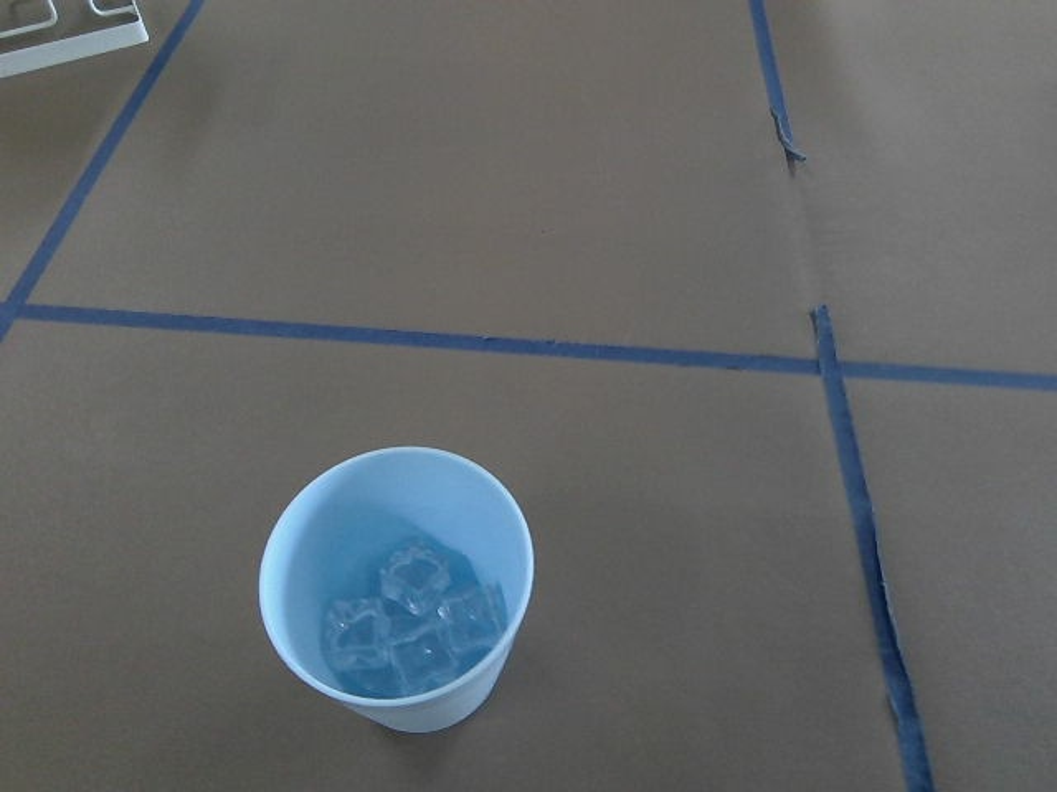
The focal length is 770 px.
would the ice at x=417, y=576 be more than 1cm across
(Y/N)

Y

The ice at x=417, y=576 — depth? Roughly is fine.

The camera is separated from the ice at x=417, y=576 by 27cm.

